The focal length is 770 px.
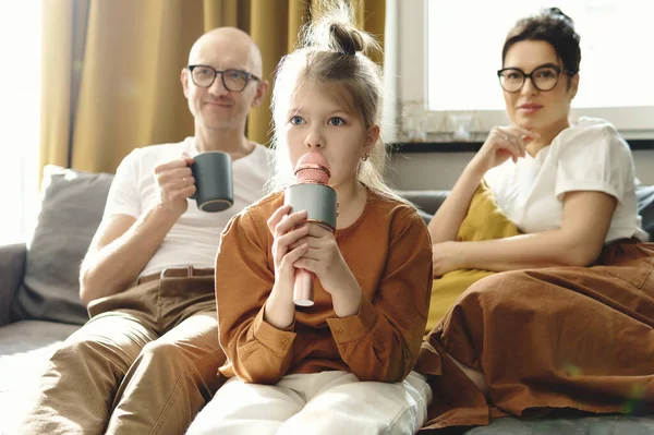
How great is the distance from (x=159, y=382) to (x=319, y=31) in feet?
2.29

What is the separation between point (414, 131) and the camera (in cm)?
263

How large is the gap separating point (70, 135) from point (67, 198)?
20.2 inches

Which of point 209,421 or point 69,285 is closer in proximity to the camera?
point 209,421

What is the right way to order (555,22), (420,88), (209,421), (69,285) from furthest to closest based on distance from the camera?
(420,88) → (69,285) → (555,22) → (209,421)

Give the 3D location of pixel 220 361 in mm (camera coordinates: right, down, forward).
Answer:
(-213, 289, 1547)

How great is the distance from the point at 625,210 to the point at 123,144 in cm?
174

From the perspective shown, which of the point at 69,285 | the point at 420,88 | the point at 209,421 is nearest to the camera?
the point at 209,421

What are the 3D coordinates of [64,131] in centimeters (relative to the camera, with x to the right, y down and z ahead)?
(-93, -31, 275)

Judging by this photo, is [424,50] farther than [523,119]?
Yes

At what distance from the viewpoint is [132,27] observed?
2.76 metres

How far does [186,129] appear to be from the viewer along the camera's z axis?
2.75 m

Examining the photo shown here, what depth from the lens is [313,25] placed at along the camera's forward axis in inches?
73.0

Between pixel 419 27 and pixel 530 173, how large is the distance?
3.31 ft

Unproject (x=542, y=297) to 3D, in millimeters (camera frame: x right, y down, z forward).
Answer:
(408, 151, 1462)

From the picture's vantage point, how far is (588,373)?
1427 mm

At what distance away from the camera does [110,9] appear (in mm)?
2750

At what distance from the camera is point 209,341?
1560mm

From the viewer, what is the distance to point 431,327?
5.45 ft

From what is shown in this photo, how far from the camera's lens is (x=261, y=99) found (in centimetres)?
224

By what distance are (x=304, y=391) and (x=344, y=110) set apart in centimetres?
47

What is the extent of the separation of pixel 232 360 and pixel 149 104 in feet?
5.37

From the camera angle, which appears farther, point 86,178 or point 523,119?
point 86,178
